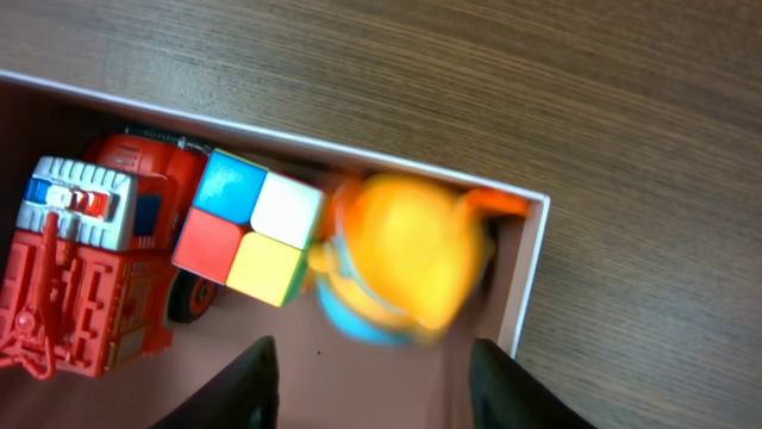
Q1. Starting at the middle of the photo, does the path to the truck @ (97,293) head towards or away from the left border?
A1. towards

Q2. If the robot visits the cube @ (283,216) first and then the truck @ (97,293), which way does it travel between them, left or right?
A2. left

